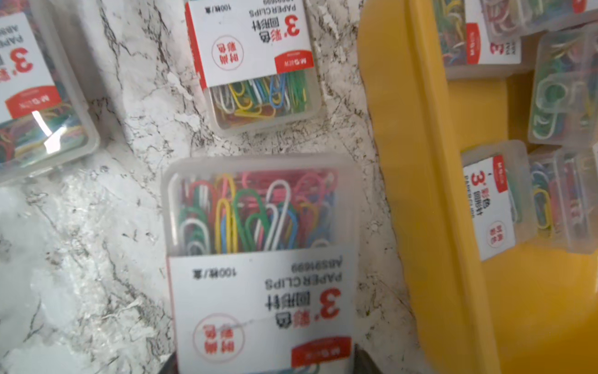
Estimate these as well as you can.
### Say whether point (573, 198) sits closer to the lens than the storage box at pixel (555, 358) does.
Yes.

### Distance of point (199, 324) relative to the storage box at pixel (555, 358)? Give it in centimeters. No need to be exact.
23 centimeters.

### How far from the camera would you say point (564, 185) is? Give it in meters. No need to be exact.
0.17 meters.

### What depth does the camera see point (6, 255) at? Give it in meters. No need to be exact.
0.13 meters.

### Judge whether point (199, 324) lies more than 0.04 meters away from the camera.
Yes.

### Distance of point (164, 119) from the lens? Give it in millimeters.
146 millimeters.

